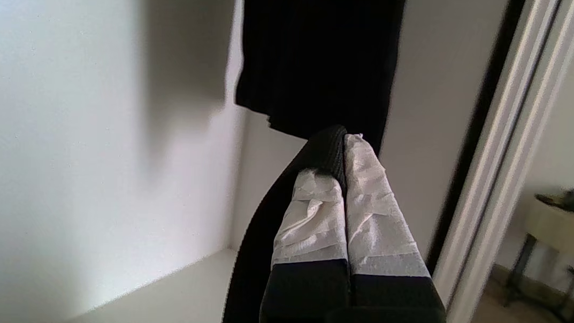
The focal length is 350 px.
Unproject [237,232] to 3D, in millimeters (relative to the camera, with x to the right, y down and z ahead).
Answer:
(-123, 179, 886)

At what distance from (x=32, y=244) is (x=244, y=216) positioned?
0.445m

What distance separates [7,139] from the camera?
1.463ft

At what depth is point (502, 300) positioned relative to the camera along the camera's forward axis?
6.077ft

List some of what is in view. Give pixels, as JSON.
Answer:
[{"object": "black strap", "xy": [286, 192]}]

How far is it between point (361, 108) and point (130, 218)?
46.8 centimetres

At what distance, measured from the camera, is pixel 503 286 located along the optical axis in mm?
1985

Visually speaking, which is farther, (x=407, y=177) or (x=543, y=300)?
(x=543, y=300)

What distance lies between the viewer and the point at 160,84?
0.601 m

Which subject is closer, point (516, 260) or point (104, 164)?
point (104, 164)

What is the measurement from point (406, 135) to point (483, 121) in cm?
12.4

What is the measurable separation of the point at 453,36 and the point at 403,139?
7.15 inches

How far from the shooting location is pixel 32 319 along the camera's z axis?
20.87 inches

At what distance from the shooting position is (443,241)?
1.901 ft

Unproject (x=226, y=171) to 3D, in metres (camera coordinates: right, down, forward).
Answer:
(-0.139, 0.024, 0.815)

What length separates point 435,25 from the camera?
0.537 m

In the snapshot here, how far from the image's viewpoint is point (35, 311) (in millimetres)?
530

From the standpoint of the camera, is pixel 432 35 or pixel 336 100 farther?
pixel 432 35
